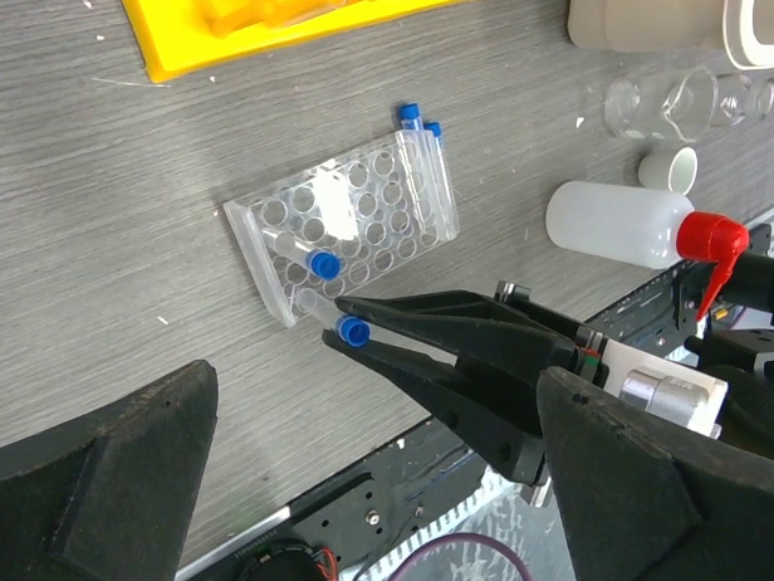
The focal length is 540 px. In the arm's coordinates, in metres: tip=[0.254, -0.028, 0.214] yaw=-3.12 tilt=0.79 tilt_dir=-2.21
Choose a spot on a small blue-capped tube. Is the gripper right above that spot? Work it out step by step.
Small blue-capped tube: pixel (285, 244)
Where the gripper would land: (196, 255)
Gap right in the picture ≈ 0.046 m
Gap up in the picture ≈ 0.005 m
Picture right, in the arm's axes = (cos(yaw), sin(yaw)) = (cos(-3.12), sin(-3.12)) = (-1.000, -0.022)
Picture up, in the arm's axes = (-sin(yaw), cos(yaw)) = (0.022, -1.000)
Move = gap right · picture right + gap up · picture up = 0.046 · (-1.000, -0.022) + 0.005 · (0.022, -1.000) = (-0.046, -0.006) m
Target = tip + move = (0.254, -0.028) + (-0.046, -0.006) = (0.208, -0.034) m
Distance to move = √((-0.046)² + (-0.006)²) = 0.046 m
Lined up (within 0.02 m)? 0.046 ≥ 0.02, so no
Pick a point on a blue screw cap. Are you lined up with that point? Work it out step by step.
Blue screw cap: pixel (352, 327)
Where the gripper would land: (196, 255)
Gap right in the picture ≈ 0.048 m
Gap up in the picture ≈ -0.024 m
Picture right, in the arm's axes = (cos(yaw), sin(yaw)) = (cos(-3.12), sin(-3.12)) = (-1.000, -0.022)
Picture up, in the arm's axes = (-sin(yaw), cos(yaw)) = (0.022, -1.000)
Move = gap right · picture right + gap up · picture up = 0.048 · (-1.000, -0.022) + (-0.024) · (0.022, -1.000) = (-0.049, 0.023) m
Target = tip + move = (0.254, -0.028) + (-0.049, 0.023) = (0.205, -0.005) m
Distance to move = √((-0.049)² + 0.023²) = 0.054 m
Lined up (within 0.02 m)? 0.054 ≥ 0.02, so no
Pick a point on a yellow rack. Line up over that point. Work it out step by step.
Yellow rack: pixel (194, 32)
Where the gripper would land: (196, 255)
Gap right in the picture ≈ 0.005 m
Gap up in the picture ≈ 0.116 m
Picture right, in the arm's axes = (cos(yaw), sin(yaw)) = (cos(-3.12), sin(-3.12)) = (-1.000, -0.022)
Picture up, in the arm's axes = (-sin(yaw), cos(yaw)) = (0.022, -1.000)
Move = gap right · picture right + gap up · picture up = 0.005 · (-1.000, -0.022) + 0.116 · (0.022, -1.000) = (-0.002, -0.116) m
Target = tip + move = (0.254, -0.028) + (-0.002, -0.116) = (0.252, -0.144) m
Distance to move = √((-0.002)² + (-0.116)²) = 0.116 m
Lined up already (within 0.02 m)? 0.116 ≥ 0.02, so no
